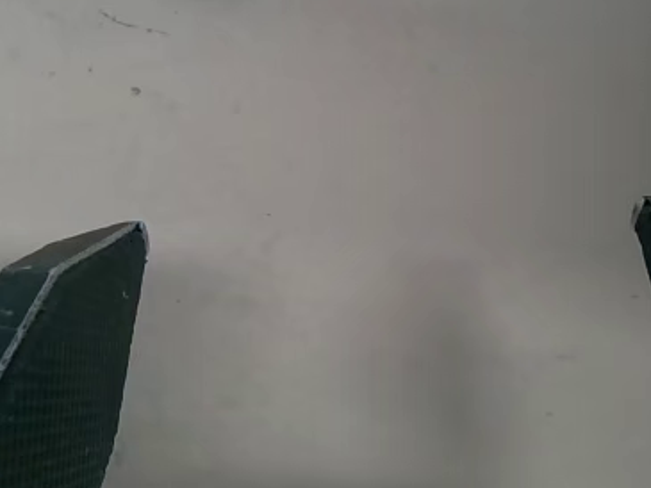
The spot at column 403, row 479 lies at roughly 12.3 cm from the camera.
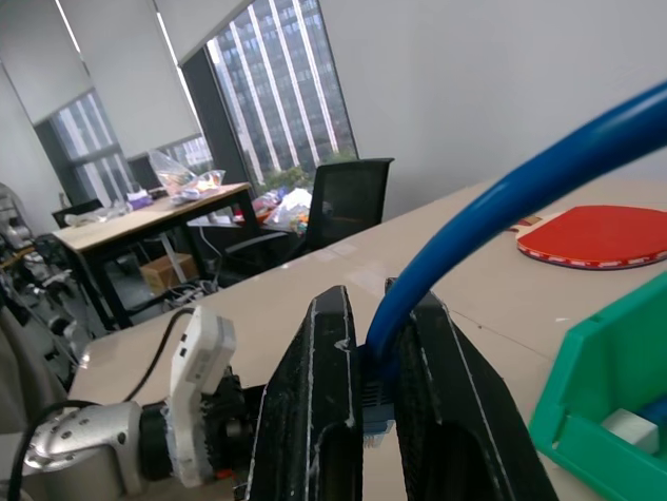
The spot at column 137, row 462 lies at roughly 25.0 cm from the camera.
